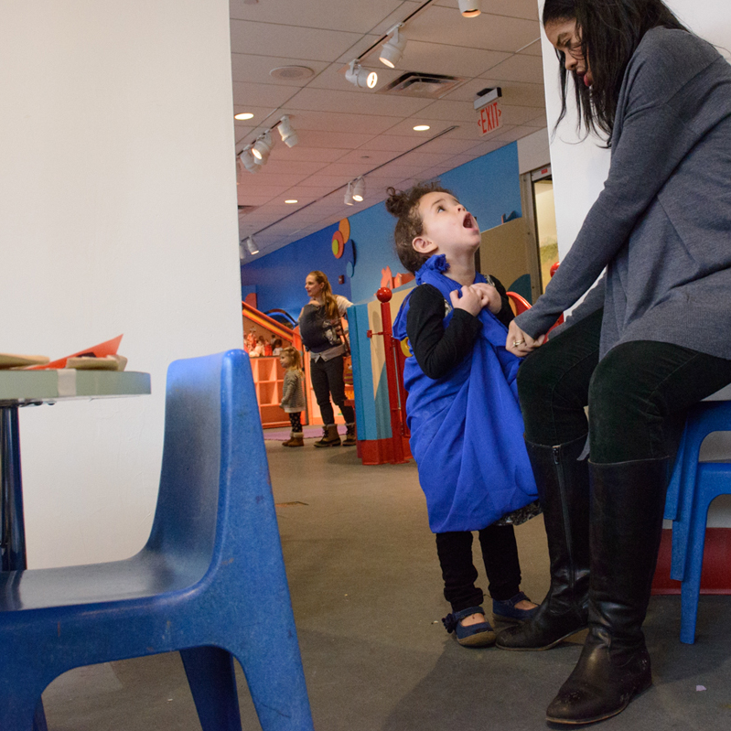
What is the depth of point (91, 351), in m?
0.932
